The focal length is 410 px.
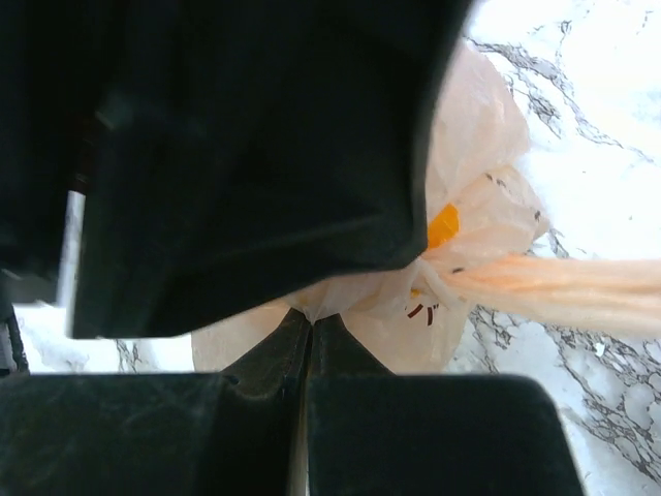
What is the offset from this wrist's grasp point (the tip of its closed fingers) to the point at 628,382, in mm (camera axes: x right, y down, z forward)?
(190, 63, 100)

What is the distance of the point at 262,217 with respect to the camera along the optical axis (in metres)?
0.069

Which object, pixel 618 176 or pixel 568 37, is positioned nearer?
pixel 618 176

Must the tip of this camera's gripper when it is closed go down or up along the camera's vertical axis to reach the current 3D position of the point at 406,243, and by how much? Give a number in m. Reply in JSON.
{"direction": "up", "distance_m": 0.021}

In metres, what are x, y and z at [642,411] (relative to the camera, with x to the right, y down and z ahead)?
(0.188, 0.098, 0.243)

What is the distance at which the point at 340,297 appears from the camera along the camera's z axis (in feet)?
0.419

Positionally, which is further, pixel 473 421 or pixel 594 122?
pixel 594 122

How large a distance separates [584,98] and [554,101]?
0.021 meters

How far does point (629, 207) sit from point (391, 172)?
0.276m

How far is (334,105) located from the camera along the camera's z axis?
61 mm

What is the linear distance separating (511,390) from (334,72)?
0.045 m

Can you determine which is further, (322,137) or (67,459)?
(322,137)

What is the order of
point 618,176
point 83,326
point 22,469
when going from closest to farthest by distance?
point 22,469 → point 83,326 → point 618,176

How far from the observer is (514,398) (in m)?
0.033

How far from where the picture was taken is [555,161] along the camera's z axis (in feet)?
0.981

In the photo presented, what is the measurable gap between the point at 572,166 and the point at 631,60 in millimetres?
100

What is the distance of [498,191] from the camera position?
0.163 metres

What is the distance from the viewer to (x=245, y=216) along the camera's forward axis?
0.218 feet

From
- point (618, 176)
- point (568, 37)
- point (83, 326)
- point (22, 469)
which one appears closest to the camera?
point (22, 469)

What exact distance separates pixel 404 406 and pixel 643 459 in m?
0.293

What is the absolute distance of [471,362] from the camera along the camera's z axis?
0.274 metres

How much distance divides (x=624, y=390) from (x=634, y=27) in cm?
27.4

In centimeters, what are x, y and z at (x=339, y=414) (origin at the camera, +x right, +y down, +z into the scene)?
(0.0, 1.3, 3.2)

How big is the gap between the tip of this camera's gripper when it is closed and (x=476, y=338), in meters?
0.170

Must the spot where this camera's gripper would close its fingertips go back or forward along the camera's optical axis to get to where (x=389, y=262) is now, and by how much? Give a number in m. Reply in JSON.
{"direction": "back", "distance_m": 0.041}

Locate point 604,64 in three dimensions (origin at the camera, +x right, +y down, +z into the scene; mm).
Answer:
(211, -144, 311)

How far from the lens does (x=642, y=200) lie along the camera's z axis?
0.907 ft
